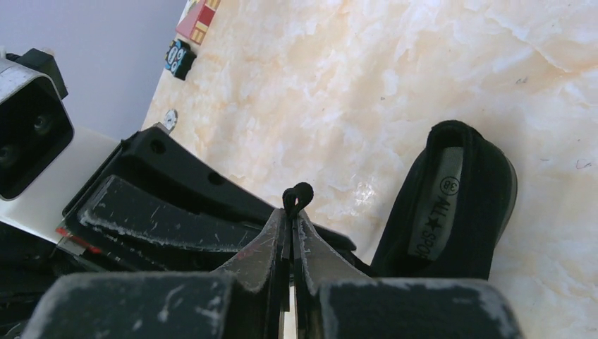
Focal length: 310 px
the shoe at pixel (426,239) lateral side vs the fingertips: right
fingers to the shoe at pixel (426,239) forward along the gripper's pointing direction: 7 mm
